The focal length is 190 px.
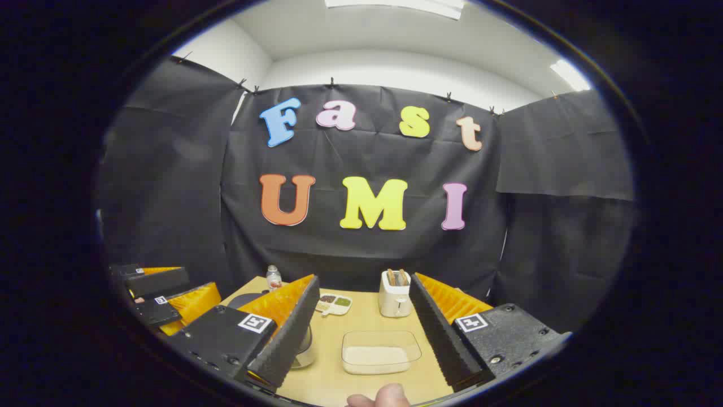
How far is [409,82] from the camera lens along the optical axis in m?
1.023

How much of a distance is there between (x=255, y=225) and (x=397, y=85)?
1.412 meters

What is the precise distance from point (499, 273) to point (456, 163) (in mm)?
918

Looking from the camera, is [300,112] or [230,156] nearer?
[230,156]

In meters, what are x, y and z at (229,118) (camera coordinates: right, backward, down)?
(-0.846, -0.788, -0.651)

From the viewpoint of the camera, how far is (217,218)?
803 millimetres

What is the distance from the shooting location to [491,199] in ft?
3.308

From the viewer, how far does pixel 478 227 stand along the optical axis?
995 millimetres

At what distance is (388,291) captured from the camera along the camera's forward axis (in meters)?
0.619

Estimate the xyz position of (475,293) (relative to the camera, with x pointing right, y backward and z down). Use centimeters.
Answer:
(79.8, -97.0, 67.7)

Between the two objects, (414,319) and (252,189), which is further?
(252,189)

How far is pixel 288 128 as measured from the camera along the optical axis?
937mm

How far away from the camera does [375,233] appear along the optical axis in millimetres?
974

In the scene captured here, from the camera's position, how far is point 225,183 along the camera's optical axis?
837mm

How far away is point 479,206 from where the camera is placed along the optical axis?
100.6 centimetres

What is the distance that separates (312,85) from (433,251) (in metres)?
1.445

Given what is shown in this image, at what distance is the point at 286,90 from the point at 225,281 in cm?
144.6

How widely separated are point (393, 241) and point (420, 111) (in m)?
0.967

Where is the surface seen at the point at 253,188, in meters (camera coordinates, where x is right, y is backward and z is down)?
(-0.626, -0.917, -0.130)

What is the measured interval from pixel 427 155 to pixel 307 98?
0.875 metres

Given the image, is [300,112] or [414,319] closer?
[414,319]
